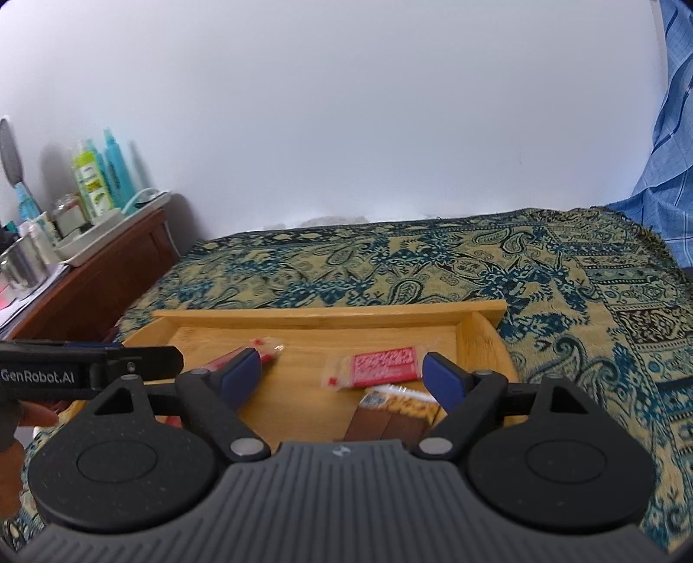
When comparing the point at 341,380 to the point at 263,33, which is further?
the point at 263,33

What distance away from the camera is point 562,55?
1.062 feet

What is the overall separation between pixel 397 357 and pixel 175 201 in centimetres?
64.0

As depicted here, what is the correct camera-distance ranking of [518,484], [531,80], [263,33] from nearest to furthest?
[518,484]
[531,80]
[263,33]

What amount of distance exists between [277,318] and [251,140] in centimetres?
39.0

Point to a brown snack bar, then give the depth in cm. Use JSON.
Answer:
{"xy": [392, 418], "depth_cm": 18.4}

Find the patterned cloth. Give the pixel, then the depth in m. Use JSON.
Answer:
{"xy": [563, 282], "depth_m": 0.277}

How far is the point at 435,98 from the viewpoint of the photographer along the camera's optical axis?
1.406ft

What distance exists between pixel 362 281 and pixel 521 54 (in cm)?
42.4

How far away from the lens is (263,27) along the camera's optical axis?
0.406m

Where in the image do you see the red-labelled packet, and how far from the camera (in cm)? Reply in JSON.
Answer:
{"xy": [381, 367], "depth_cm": 22.3}

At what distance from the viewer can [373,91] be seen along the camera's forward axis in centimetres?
44.4

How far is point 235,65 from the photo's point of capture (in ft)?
1.492

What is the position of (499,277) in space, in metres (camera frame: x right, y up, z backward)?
(0.162, 0.000, -0.310)

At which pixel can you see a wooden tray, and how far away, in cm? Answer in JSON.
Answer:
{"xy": [329, 315], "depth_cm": 27.7}

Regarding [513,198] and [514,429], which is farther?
[513,198]

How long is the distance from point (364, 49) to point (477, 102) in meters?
0.194

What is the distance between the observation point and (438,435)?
0.198ft

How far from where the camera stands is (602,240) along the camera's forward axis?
0.331 meters

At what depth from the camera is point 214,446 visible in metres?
0.058

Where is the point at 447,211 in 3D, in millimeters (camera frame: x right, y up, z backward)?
(176, 113, -526)
